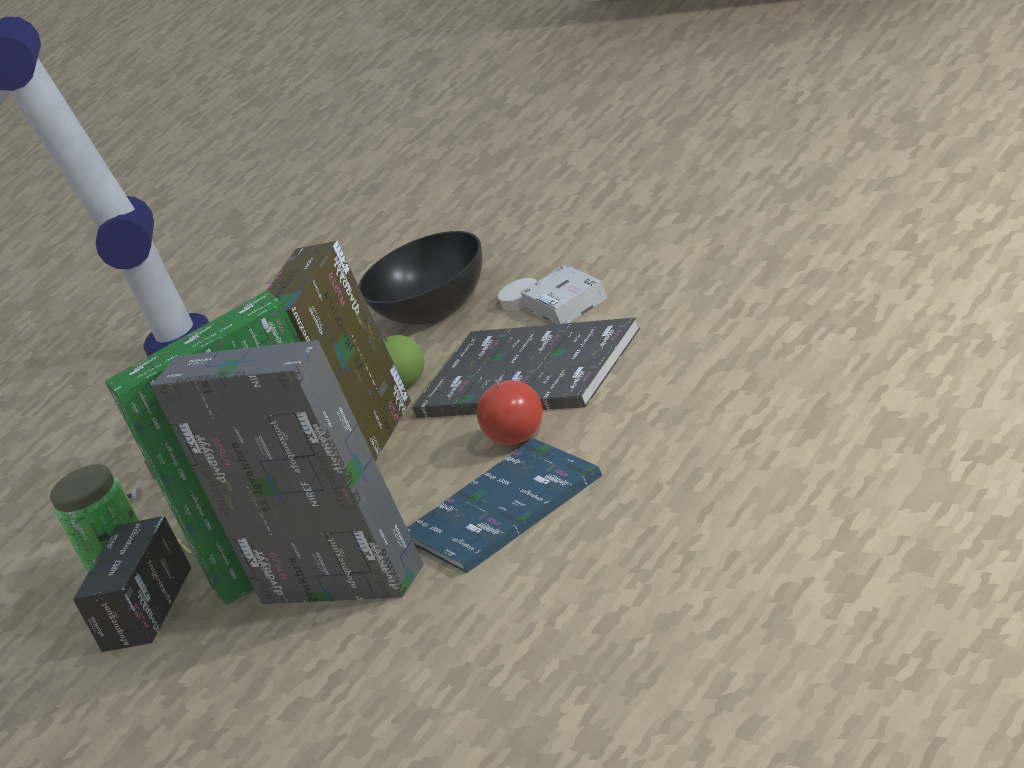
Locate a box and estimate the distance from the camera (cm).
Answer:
[564,295], 315.7 cm

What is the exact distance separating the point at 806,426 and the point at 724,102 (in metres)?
0.88

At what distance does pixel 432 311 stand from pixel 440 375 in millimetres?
144

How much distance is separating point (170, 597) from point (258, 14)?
1.86m

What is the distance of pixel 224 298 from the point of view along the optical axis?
3.59 meters

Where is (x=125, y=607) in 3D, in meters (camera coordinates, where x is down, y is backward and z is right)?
(0.240, -2.854, -0.415)

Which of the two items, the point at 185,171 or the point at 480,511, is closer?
the point at 480,511

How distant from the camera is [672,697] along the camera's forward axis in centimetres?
243.9

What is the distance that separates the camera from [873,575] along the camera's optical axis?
8.154ft

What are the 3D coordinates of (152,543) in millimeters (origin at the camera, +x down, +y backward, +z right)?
(175, -2915, -394)

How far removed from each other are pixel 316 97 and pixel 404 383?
1085mm

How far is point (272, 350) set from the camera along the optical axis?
2.69 metres

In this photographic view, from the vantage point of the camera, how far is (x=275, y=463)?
2.72 m

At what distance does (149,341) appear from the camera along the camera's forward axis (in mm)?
3473

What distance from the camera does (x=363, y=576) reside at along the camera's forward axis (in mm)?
2767

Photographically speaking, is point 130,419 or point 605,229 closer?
point 130,419

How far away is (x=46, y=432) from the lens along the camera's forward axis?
343.7 centimetres

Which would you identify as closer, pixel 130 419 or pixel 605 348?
pixel 130 419
